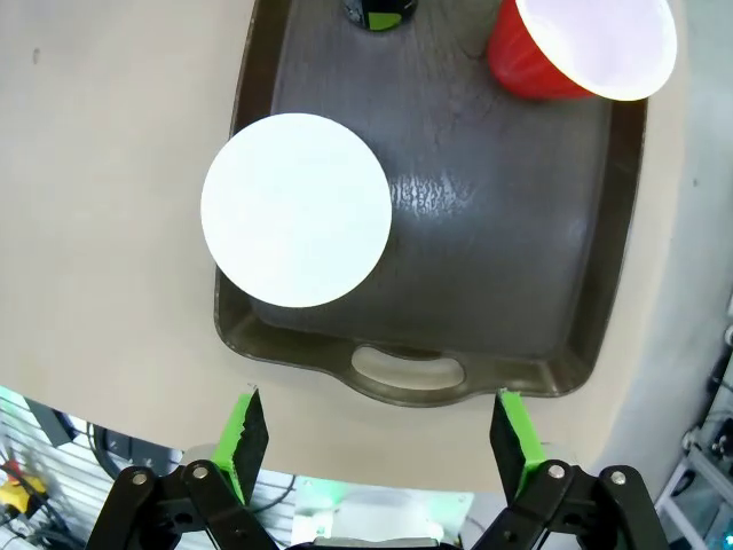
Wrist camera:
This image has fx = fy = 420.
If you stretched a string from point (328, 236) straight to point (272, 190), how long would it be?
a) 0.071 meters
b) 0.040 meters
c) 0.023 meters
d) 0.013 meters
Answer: b
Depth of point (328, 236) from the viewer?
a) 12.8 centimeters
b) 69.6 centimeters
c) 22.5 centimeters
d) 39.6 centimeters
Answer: c
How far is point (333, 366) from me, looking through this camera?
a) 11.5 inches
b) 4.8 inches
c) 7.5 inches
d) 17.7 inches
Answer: a
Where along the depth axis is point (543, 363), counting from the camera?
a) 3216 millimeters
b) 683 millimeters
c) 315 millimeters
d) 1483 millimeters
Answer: c
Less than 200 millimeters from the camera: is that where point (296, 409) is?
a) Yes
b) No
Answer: b
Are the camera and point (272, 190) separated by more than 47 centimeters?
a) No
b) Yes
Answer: a
